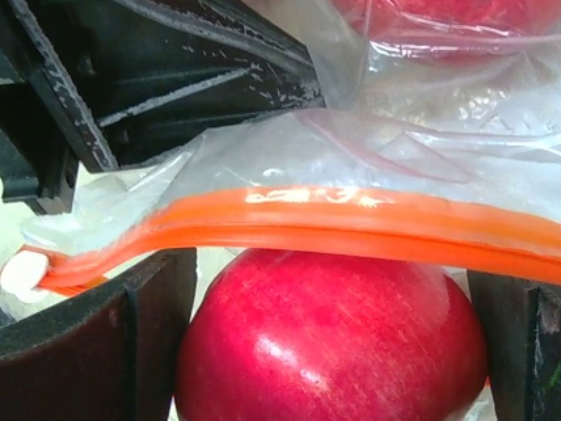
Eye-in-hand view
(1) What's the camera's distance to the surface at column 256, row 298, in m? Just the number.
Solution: 0.106
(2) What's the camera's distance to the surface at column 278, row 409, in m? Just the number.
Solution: 0.095
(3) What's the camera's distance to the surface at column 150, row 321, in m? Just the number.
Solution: 0.114
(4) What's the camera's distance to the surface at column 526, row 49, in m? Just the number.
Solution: 0.147
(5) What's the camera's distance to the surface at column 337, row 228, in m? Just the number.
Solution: 0.100
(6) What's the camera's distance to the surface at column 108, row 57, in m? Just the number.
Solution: 0.150
